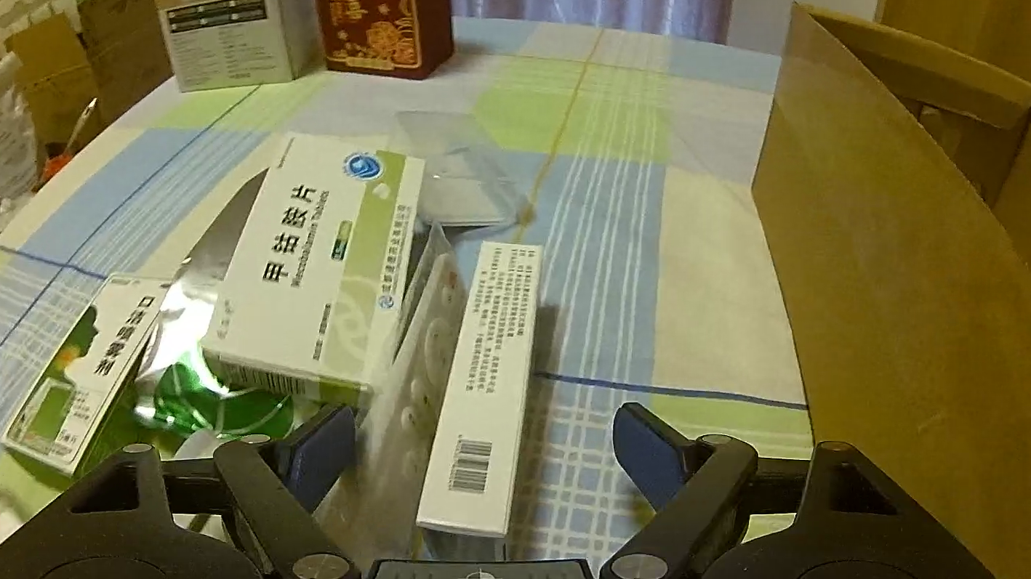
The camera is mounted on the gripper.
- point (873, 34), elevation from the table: 12.3 cm.
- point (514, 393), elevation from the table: 3.8 cm.
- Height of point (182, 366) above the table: 2.7 cm.
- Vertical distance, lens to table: 18.8 cm.
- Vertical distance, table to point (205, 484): 11.1 cm.
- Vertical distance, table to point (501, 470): 3.8 cm.
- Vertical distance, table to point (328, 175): 5.8 cm.
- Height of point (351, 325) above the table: 3.8 cm.
